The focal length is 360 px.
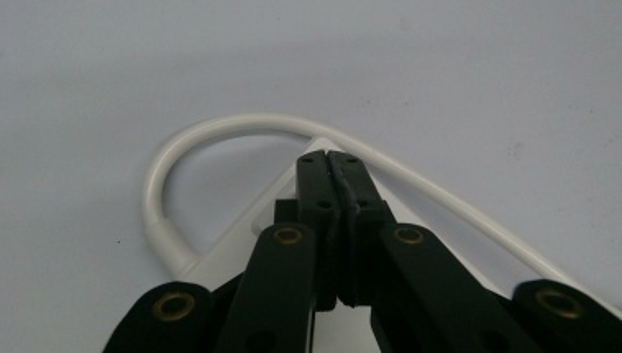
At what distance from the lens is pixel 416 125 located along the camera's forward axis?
0.541ft

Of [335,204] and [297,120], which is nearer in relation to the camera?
[335,204]

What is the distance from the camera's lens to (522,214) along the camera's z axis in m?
0.162

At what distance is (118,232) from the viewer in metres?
0.126

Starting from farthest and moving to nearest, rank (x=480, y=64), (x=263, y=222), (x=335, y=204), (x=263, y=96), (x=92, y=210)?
(x=480, y=64) > (x=263, y=96) > (x=92, y=210) > (x=263, y=222) > (x=335, y=204)

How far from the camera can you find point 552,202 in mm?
168

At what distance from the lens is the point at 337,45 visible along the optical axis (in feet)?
0.553

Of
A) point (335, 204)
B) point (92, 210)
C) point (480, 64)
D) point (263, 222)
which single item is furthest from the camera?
point (480, 64)

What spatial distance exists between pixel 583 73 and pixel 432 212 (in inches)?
5.03

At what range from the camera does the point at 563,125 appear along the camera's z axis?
0.600 feet

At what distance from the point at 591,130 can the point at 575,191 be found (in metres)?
0.038

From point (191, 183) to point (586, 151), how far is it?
19.1 cm

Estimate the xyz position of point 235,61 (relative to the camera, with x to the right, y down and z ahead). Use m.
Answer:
(-0.033, -0.050, 0.155)

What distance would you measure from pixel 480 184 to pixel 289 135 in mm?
89

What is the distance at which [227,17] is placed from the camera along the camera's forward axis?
160 mm

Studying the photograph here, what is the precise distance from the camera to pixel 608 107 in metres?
0.193

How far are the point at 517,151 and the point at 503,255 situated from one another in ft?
0.169

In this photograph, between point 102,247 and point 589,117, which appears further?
point 589,117

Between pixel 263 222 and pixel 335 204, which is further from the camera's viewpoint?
pixel 263 222

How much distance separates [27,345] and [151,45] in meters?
0.119

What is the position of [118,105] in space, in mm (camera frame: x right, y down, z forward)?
(-76, -28, 139)

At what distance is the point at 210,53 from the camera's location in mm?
154

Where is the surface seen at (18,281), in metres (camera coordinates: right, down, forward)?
(-0.098, 0.035, 0.116)
